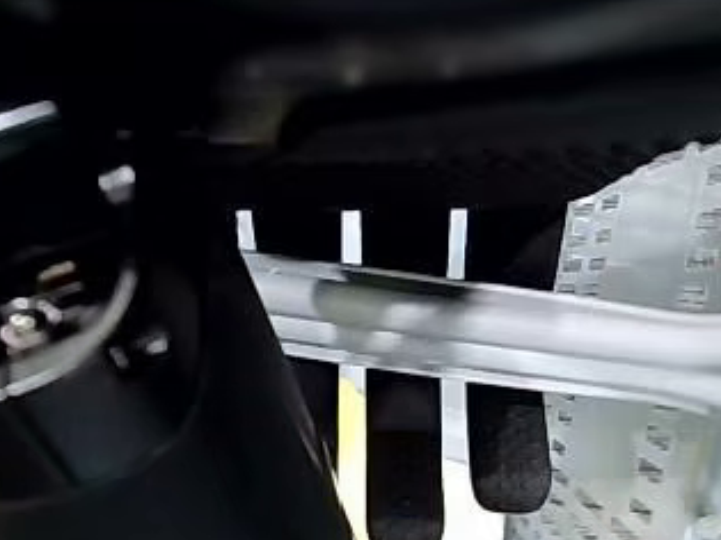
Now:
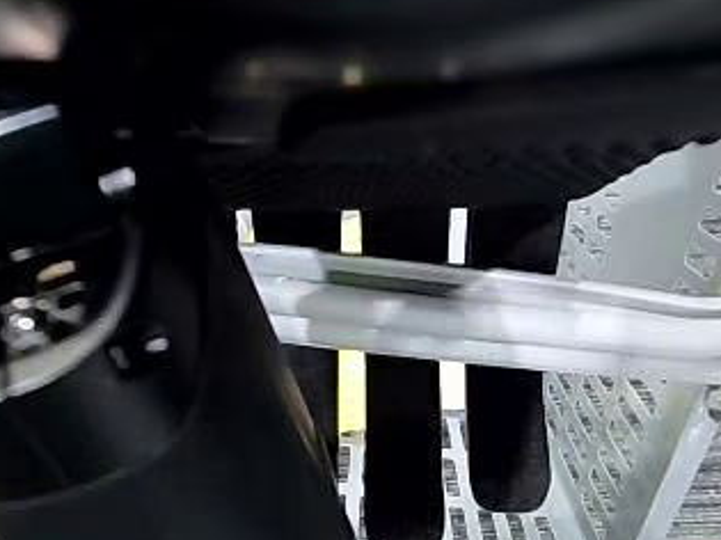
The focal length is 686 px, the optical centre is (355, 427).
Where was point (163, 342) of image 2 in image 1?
on the gripper
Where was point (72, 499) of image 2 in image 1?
on the gripper
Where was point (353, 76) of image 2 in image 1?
on the gripper
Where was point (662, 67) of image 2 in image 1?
on the gripper
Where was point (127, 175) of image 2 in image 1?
on the gripper
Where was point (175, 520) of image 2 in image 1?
on the gripper
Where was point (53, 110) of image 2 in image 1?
on the gripper
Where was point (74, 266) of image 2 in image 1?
on the gripper
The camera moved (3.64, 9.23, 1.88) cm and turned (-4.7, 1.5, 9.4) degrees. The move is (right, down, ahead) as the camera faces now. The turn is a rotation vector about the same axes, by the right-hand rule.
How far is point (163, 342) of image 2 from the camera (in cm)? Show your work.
In image 1: it moves with the camera, so can't triangulate
Depth by eye ≈ 5.3 cm
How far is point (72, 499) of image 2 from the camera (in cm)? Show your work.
In image 1: it moves with the camera, so can't triangulate
Depth by eye ≈ 5.5 cm
